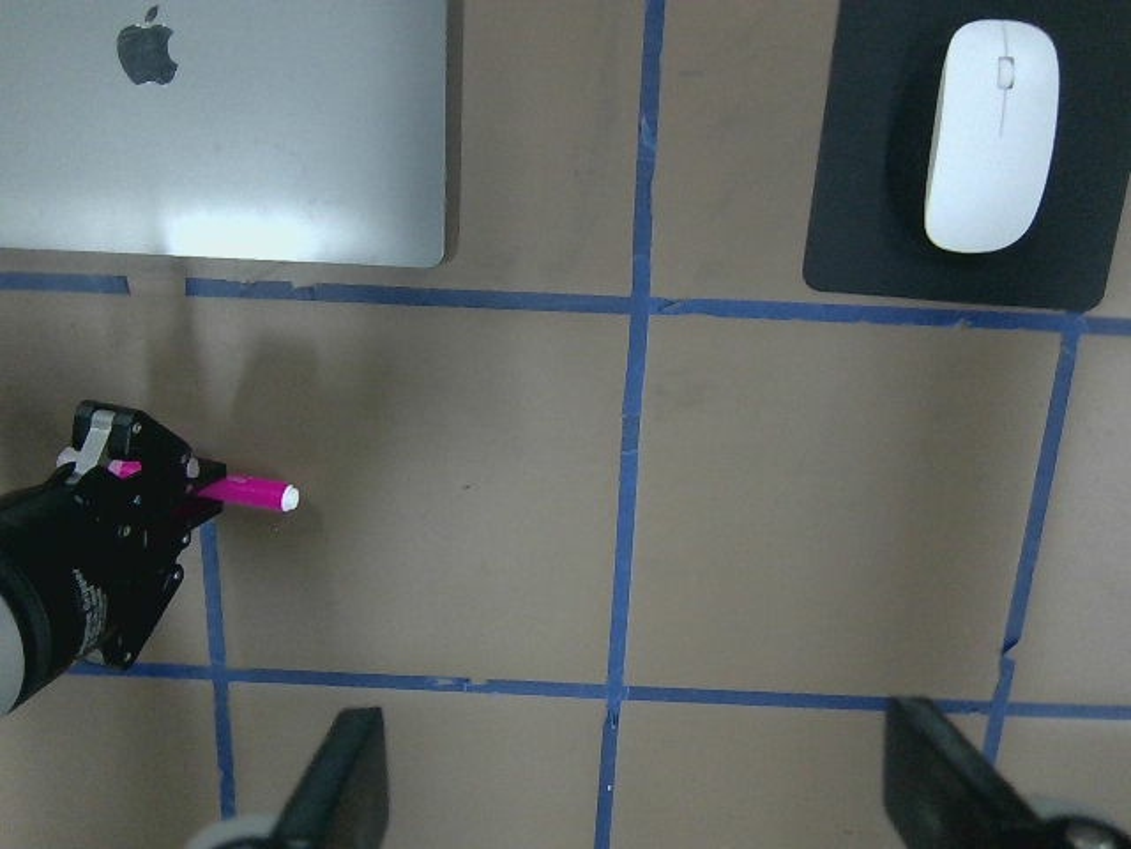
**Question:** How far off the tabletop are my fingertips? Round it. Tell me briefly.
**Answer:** The tool tip's height over the tabletop is 12 in.

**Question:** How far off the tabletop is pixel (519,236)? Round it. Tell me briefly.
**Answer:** Measured up from the tabletop, pixel (519,236) is at 0 in.

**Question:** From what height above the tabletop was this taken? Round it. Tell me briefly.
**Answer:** The lens's height over the tabletop is 18 in.

